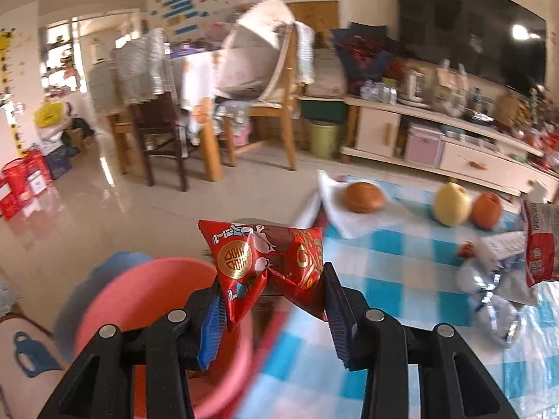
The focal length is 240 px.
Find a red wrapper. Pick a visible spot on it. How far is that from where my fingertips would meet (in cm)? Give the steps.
Where the fingertips would meet: pixel (279, 271), depth: about 13.1 cm
Red wrapper: pixel (254, 256), depth: about 10.5 cm
Forward = object depth - fingertip depth = 10.5 - 13.1 = -2.6 cm
Right of the fingertips: about -1.1 cm
Down from the fingertips: about -1.4 cm
Distance = sqrt(forward^2 + right^2 + down^2) = sqrt((-2.6)^2 + (-1.1)^2 + (-1.4)^2) = 3.2 cm
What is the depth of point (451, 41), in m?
0.99
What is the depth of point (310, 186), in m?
1.37
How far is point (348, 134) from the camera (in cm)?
147.7
